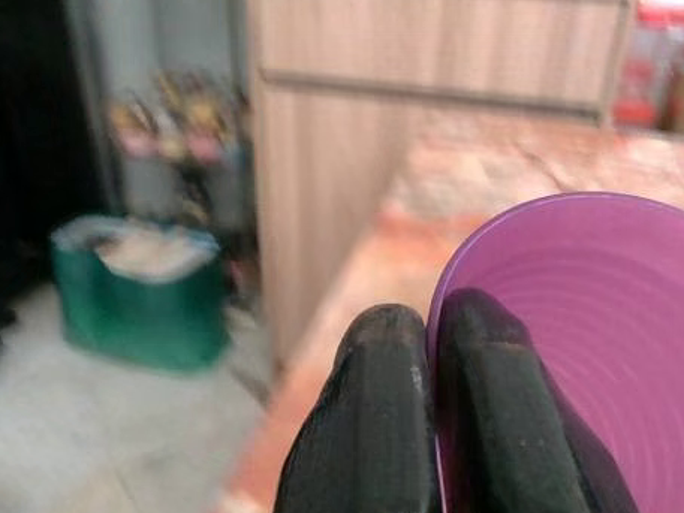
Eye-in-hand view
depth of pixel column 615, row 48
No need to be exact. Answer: ~87 centimetres.
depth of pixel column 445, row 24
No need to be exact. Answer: ~92 centimetres.
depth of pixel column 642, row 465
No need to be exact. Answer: ~12 centimetres.
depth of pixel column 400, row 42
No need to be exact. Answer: ~95 centimetres.
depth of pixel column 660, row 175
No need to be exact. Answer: ~67 centimetres.
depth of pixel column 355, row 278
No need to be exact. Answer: ~43 centimetres.
